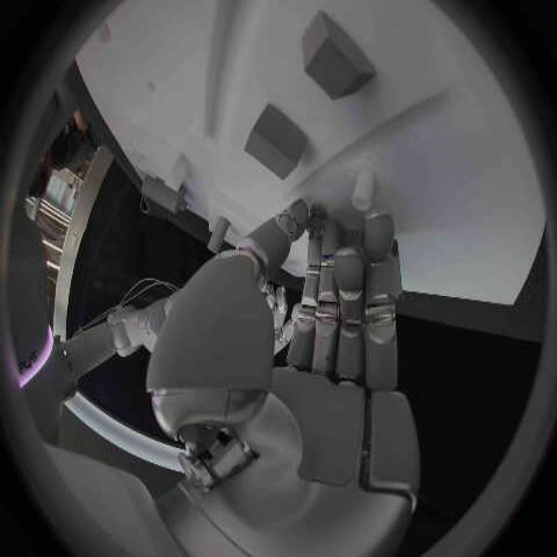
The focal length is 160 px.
(1) What is the distance between the camera and the spot at pixel (267, 215) (centimeters)?
Solution: 14.5 cm
(2) Compare the spot at pixel (247, 201) with the spot at pixel (316, 167): which one is closer to the camera?
Solution: the spot at pixel (316, 167)
(3) Depth estimate for the spot at pixel (207, 165), please. (in centimeters)
Solution: 11.0 cm
(4) distance the spot at pixel (267, 215) and the spot at pixel (316, 167)
(in centimeters)
Solution: 8.0 cm
